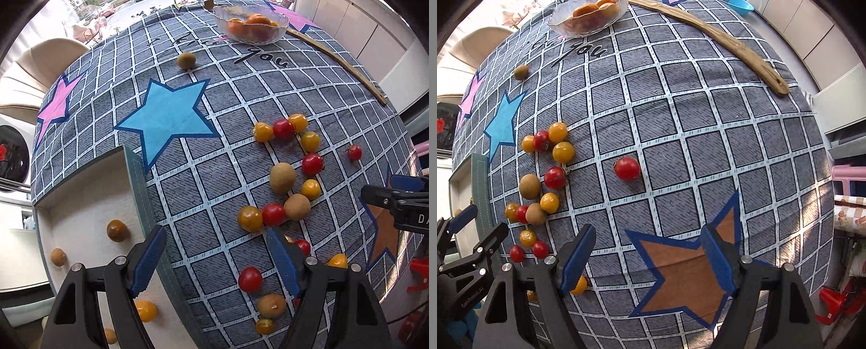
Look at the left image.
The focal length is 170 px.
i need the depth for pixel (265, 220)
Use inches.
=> It's about 5.2in away.
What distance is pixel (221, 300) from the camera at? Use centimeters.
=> That's 13.2cm.
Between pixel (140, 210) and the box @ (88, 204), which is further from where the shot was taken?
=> The farther one is the box @ (88, 204).
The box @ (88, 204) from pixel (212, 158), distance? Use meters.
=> 0.158m or so.
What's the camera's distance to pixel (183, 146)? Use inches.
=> 6.4in.
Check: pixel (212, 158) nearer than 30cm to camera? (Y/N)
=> Y
